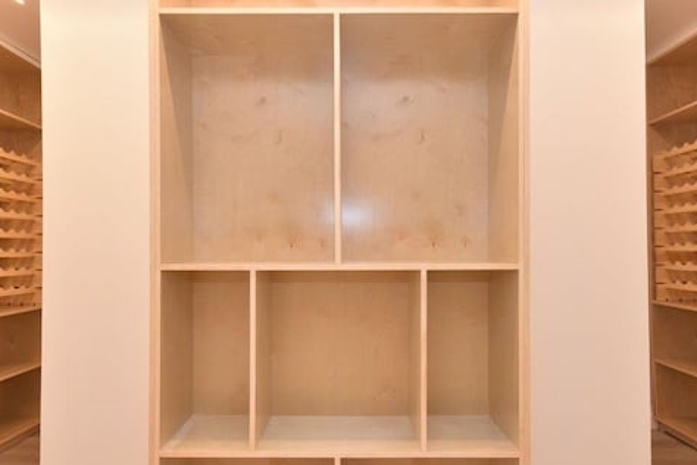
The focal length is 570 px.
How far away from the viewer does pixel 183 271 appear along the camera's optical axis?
1930mm

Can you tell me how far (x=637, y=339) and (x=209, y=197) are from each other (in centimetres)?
187

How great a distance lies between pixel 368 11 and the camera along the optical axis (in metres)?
1.79

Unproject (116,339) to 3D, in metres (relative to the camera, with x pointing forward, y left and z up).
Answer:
(2.48, 1.00, -0.46)

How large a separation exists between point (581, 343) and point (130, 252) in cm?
199

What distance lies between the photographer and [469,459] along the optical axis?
84.6 inches

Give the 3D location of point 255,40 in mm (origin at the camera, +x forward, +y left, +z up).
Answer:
(2019, 326, 670)

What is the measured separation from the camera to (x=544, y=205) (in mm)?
2475

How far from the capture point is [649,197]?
13.3 feet

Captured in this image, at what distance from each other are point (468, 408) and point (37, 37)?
10.9 feet

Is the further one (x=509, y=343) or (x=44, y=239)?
(x=44, y=239)

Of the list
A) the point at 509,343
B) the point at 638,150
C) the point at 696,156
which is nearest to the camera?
the point at 509,343

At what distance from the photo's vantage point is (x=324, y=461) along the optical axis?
83.6 inches

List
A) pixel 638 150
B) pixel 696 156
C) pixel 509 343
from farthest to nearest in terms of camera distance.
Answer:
pixel 696 156 > pixel 638 150 > pixel 509 343

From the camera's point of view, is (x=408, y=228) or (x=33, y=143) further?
(x=33, y=143)

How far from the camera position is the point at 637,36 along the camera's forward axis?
2.46 meters

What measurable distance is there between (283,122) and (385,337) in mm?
902

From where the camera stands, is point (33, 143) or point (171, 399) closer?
point (171, 399)

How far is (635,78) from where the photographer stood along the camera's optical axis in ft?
8.08

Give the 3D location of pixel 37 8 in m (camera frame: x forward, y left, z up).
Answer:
(3.12, 1.68, 1.21)

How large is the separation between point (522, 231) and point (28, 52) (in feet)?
11.4

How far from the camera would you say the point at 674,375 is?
3.99 meters

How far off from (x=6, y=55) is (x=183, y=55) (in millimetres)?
2308
